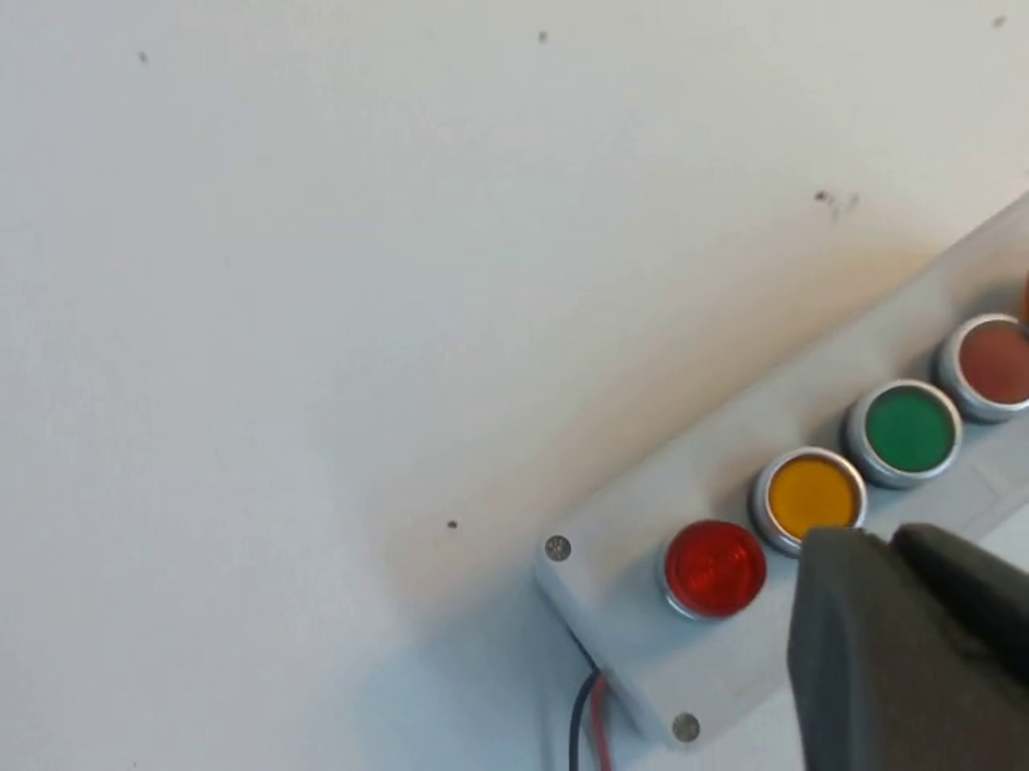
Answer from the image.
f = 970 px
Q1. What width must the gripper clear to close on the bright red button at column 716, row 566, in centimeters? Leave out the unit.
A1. 2.6

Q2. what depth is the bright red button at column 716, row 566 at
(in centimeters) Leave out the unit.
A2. 24.8

